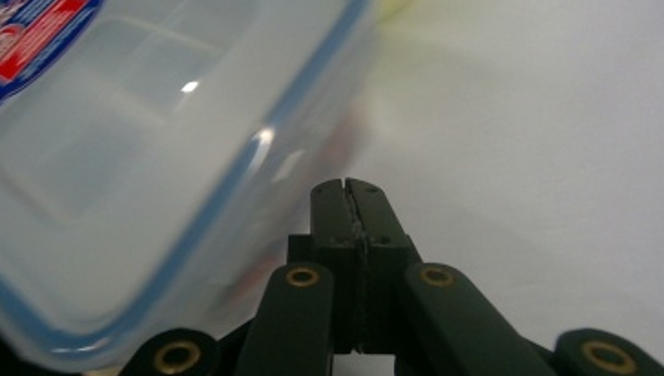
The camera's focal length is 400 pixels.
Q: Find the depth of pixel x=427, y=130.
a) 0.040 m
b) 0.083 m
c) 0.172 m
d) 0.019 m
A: c
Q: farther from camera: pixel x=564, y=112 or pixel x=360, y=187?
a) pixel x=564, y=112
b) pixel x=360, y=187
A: a
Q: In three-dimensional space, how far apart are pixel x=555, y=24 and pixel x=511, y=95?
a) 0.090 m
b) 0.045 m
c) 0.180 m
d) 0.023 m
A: b
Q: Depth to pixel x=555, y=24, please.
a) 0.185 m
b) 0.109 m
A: a
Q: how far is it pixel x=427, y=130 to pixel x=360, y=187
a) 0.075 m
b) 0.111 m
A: a
